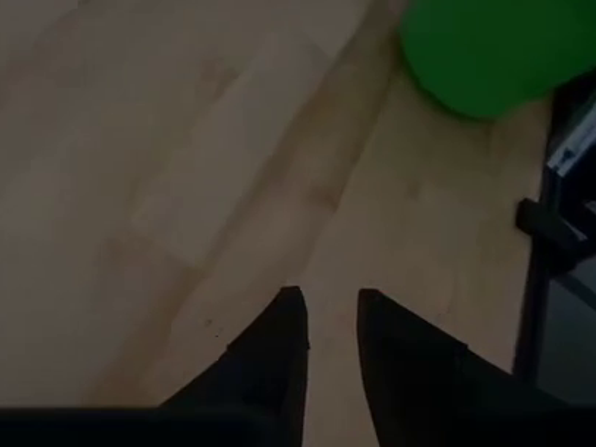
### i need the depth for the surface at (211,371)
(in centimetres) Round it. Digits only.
7

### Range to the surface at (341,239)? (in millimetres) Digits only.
278

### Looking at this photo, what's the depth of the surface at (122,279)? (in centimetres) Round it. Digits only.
22

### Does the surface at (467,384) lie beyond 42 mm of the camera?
Yes

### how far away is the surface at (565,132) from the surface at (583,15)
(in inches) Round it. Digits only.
7

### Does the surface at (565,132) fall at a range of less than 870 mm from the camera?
Yes

